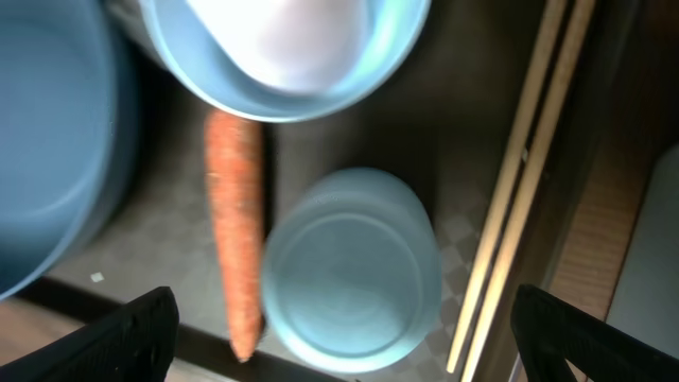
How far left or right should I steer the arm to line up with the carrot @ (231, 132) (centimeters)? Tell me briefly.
It comes to 5.1 centimetres to the left.
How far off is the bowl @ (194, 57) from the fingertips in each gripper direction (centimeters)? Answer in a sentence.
Move 6.3 centimetres to the left, 6.1 centimetres up and 9.0 centimetres forward.
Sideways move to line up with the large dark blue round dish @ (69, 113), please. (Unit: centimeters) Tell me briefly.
15.6 centimetres to the left.
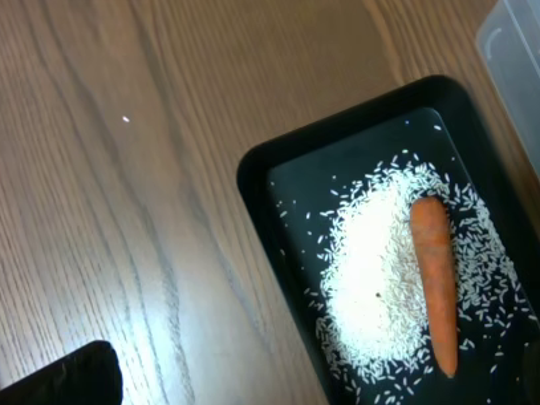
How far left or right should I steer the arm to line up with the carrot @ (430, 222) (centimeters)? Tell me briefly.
It comes to 8.3 centimetres to the right.
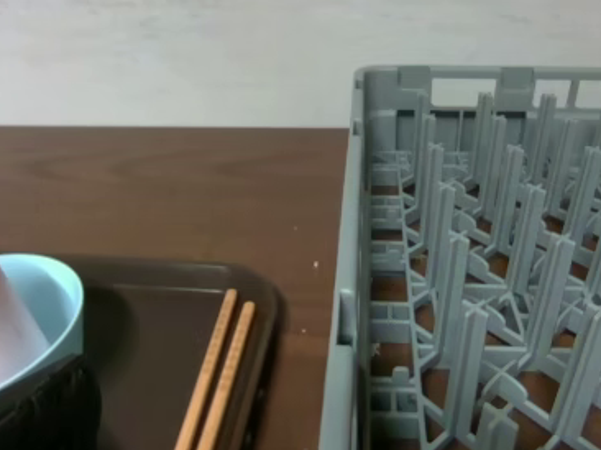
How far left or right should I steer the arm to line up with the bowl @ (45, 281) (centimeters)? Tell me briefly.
It comes to 18.0 centimetres to the left.
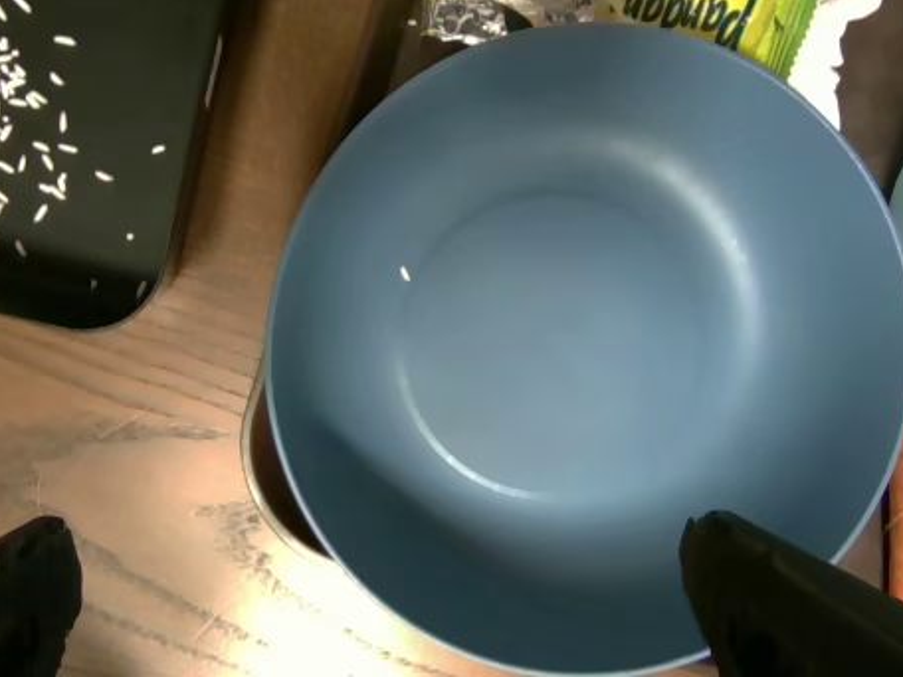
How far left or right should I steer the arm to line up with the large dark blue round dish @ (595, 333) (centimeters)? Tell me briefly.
It comes to 8.3 centimetres to the right.
